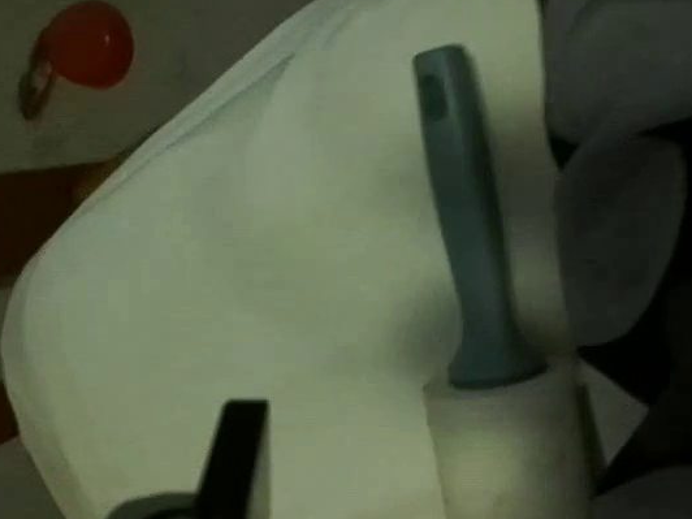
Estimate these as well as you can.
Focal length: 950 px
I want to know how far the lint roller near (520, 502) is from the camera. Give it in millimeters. The camera is 372 mm from the lint roller near (520, 502).
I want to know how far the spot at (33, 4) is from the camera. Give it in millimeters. The camera is 1392 mm from the spot at (33, 4).
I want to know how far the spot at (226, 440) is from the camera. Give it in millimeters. The camera is 139 mm from the spot at (226, 440).
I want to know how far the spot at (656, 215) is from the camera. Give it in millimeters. The camera is 318 mm from the spot at (656, 215).
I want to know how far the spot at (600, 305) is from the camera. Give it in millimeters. The camera is 341 mm from the spot at (600, 305).
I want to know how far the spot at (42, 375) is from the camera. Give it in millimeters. The camera is 532 mm from the spot at (42, 375).
